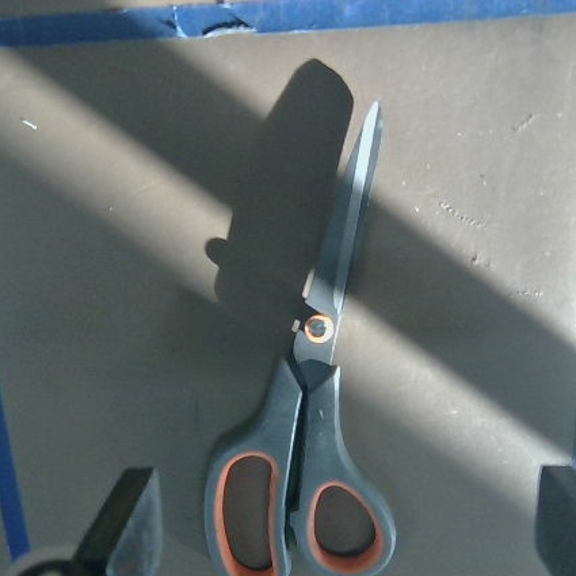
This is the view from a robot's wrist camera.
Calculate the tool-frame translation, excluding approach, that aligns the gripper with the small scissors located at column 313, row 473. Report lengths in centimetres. 0.9 cm left; 3.5 cm down
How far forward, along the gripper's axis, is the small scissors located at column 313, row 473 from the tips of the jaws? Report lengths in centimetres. approx. 7.7 cm
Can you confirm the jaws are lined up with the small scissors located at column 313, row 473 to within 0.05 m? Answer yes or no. yes
